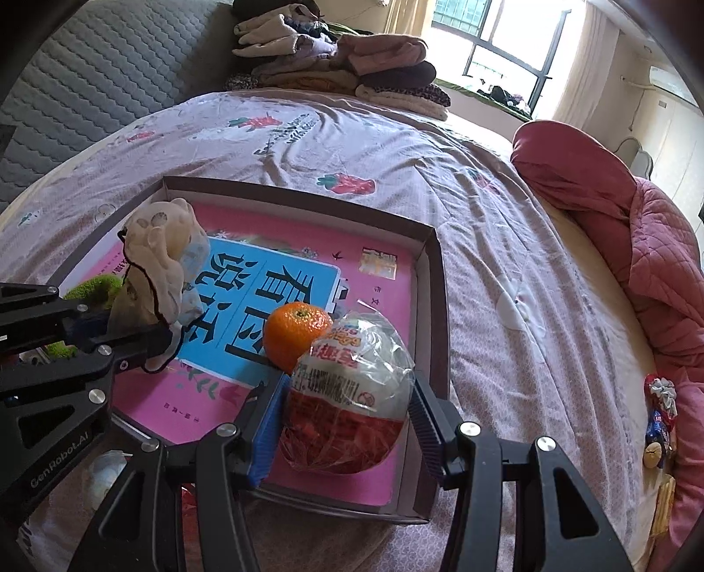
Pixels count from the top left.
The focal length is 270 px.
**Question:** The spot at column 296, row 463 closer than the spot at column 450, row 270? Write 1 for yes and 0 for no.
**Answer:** 1

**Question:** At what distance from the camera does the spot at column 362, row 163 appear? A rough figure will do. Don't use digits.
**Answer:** fourteen inches

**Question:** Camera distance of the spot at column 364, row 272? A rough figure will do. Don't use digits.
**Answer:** eight inches

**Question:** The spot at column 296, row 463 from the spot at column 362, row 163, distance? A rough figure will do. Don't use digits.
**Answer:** fifteen inches

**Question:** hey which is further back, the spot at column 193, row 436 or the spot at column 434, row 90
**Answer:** the spot at column 434, row 90

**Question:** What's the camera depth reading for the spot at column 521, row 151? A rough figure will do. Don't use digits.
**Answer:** twenty-one inches

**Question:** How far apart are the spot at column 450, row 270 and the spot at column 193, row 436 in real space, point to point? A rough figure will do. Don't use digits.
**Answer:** ten inches

